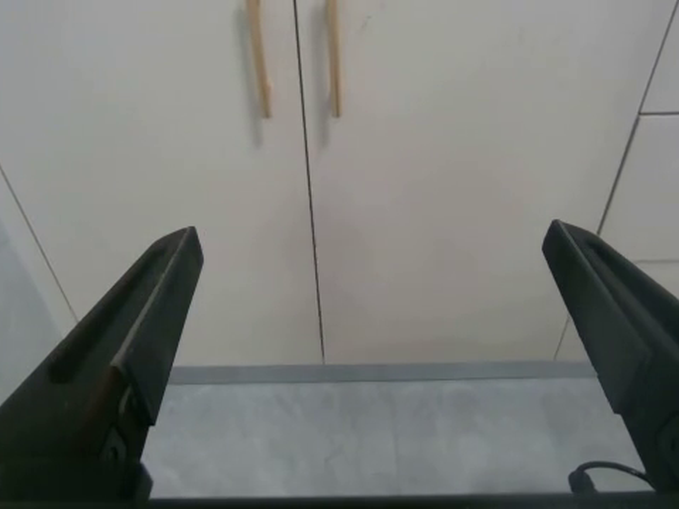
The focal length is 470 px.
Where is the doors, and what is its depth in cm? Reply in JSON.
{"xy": [456, 170], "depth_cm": 60.2}
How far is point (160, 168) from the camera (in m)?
0.591
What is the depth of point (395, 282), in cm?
71.0
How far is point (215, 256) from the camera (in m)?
0.675
